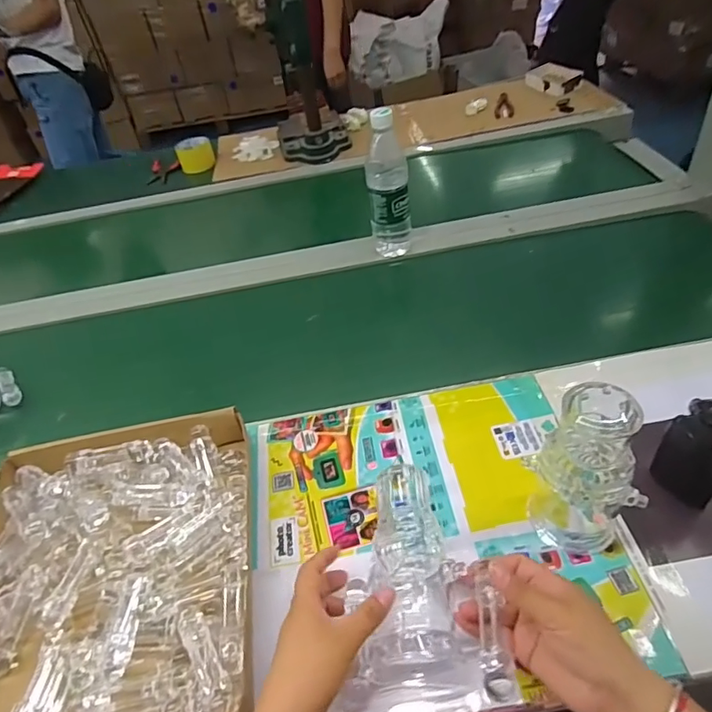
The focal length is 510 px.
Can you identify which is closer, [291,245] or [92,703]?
[92,703]

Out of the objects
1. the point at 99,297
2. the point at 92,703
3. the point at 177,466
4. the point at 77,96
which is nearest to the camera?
the point at 92,703

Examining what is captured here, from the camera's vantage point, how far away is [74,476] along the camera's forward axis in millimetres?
565

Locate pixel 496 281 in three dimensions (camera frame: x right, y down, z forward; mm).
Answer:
(278, -148, 1009)

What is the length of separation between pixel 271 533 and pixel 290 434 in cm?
12.4

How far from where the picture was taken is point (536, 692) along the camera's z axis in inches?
16.06

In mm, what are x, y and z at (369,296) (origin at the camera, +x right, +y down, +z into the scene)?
(26, -113, 960)

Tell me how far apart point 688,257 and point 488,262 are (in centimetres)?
35.1

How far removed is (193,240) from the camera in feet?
8.821

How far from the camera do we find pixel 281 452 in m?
0.595

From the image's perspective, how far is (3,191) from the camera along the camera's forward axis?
1248 mm

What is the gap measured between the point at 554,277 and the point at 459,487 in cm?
78.7

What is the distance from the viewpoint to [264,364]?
0.988 metres

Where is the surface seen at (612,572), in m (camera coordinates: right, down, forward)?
(0.232, 0.196, 0.461)

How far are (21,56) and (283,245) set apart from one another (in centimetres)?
122.1

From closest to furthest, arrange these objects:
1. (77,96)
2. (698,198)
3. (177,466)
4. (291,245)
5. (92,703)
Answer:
(92,703)
(177,466)
(698,198)
(77,96)
(291,245)

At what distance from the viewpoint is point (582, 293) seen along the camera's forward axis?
1.134 m

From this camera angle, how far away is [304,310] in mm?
968

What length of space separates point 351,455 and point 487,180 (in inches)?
90.84

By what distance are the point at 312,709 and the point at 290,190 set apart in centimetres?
221.4

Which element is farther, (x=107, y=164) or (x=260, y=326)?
(x=107, y=164)

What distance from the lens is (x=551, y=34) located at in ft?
6.943

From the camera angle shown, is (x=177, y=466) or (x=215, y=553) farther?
(x=177, y=466)
